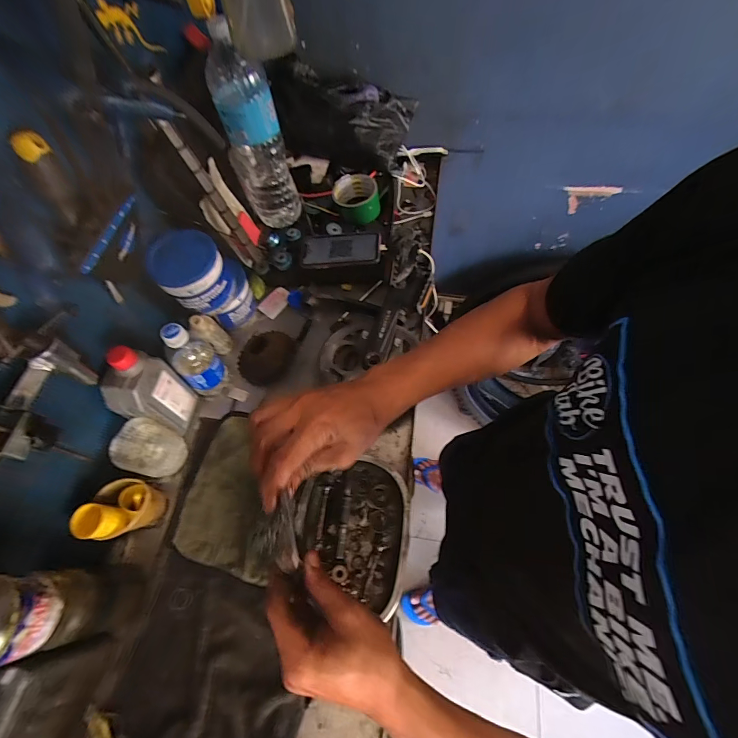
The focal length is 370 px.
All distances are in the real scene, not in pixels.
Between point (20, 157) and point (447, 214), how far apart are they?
937 millimetres

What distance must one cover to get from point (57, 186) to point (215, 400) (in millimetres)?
364

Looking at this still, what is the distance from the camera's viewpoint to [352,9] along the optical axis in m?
0.665

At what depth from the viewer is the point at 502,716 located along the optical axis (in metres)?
1.057

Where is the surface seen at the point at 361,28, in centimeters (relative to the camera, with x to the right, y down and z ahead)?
(-1.3, -64.1, 70.0)

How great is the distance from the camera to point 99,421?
50.1 centimetres

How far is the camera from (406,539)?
0.507m

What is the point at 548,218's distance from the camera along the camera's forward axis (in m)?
1.013

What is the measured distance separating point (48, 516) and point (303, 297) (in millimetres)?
470

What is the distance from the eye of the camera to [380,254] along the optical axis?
2.255 feet

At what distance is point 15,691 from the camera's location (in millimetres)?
355

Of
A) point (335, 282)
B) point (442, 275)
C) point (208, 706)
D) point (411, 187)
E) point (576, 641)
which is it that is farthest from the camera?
point (442, 275)

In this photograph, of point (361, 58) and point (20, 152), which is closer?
point (20, 152)

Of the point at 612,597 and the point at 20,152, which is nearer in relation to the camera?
the point at 612,597

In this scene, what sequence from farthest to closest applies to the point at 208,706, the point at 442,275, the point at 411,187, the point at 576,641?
1. the point at 442,275
2. the point at 411,187
3. the point at 208,706
4. the point at 576,641

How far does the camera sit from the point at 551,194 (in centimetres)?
94.0

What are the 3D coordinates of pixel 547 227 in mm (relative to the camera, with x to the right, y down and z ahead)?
(498, -395, 1039)

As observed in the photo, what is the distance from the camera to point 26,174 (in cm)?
37.4

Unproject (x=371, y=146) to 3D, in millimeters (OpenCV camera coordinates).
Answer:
(6, -448, 750)

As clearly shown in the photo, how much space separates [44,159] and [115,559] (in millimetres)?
517

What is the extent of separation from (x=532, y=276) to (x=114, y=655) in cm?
130.3

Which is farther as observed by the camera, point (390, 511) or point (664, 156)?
point (664, 156)

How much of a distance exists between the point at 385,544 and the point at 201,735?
0.989 ft
